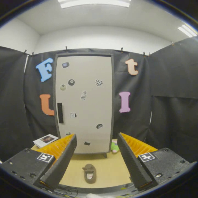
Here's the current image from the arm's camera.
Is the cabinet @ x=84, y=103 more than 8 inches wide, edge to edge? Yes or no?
Yes.
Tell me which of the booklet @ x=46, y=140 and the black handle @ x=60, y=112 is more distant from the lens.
The booklet.
